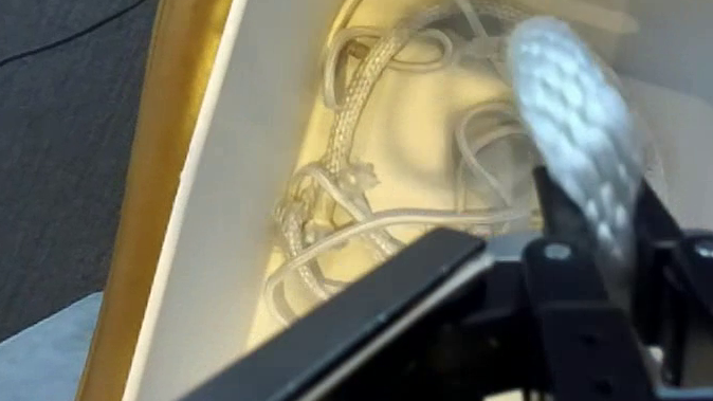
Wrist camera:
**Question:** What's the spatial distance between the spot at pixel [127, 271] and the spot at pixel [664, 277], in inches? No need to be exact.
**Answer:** 17

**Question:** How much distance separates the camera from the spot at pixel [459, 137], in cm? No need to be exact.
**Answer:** 47

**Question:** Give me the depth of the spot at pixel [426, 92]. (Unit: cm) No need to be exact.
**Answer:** 48

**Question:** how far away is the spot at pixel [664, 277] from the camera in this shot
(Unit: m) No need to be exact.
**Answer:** 0.13

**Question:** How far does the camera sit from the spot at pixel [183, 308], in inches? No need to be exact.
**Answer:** 15

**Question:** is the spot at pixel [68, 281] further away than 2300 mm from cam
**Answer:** no

